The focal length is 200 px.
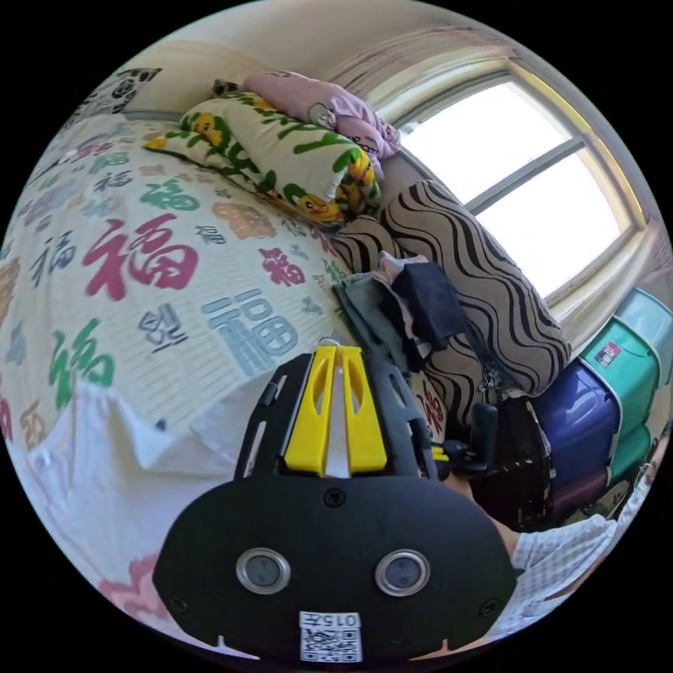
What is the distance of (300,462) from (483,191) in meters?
1.502

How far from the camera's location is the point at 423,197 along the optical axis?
0.641 m

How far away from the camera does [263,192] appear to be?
57.0 cm

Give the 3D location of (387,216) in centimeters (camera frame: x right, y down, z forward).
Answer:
(20.5, -52.8, 71.7)

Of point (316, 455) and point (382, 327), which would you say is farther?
point (382, 327)

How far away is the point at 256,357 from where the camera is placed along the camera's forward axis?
302mm

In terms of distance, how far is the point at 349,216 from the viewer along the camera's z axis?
808 millimetres

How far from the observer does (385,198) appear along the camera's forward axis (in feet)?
2.589

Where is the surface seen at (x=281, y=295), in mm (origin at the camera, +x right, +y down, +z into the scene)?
(-126, -103, 415)

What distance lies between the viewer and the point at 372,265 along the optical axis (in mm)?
728

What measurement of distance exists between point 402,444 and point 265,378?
0.267 metres

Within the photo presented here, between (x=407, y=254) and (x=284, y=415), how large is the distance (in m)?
0.810

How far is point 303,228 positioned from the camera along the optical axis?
681mm

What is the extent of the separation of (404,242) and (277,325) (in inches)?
24.88

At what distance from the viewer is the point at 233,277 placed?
0.342 meters

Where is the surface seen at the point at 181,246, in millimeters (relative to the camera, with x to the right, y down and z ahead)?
(-301, -184, 277)

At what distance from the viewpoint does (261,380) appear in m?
0.289

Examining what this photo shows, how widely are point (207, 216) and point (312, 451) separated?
55.1 centimetres

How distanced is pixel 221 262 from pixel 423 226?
0.723 m

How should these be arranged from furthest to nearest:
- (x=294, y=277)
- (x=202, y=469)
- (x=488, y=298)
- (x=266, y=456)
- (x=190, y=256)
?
(x=488, y=298), (x=294, y=277), (x=190, y=256), (x=202, y=469), (x=266, y=456)

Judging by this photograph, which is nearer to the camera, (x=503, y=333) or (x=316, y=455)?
(x=316, y=455)

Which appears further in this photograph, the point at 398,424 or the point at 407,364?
the point at 407,364

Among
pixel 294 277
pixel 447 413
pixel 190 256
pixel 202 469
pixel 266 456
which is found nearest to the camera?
pixel 266 456
